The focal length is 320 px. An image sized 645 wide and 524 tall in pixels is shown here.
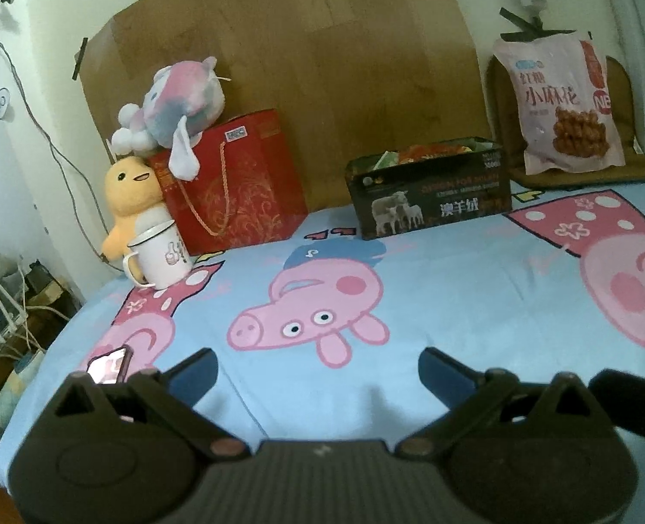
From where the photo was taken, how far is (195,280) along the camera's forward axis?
45.0 centimetres

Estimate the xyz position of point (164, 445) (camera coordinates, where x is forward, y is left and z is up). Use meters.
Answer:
(0.055, 0.035, -0.040)

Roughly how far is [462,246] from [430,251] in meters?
0.036

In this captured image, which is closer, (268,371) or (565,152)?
(268,371)

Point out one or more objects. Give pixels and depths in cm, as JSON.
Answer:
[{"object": "brown cushion", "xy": [577, 178], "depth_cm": 36.3}, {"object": "large pink snack bag", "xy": [562, 104], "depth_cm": 35.3}, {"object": "blue cartoon-pig bedsheet", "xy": [443, 290], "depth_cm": 27.0}, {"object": "white enamel mug", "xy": [160, 256], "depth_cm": 44.3}, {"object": "red paper gift bag", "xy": [233, 183], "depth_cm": 46.3}]

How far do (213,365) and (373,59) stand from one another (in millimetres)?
507

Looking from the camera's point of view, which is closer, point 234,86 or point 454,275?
point 454,275

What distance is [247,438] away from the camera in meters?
0.195

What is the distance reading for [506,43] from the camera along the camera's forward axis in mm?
373

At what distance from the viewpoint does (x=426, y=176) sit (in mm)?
352

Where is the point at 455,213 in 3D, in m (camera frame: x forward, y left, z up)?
(0.369, -0.164, 0.061)

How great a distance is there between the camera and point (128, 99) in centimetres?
50.6

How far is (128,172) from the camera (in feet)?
1.522

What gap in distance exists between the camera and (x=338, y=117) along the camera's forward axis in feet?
1.654

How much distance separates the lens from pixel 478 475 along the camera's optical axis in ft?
0.143

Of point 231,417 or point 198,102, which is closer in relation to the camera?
point 231,417

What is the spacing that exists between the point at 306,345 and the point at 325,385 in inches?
1.96

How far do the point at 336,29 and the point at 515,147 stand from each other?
0.363 metres
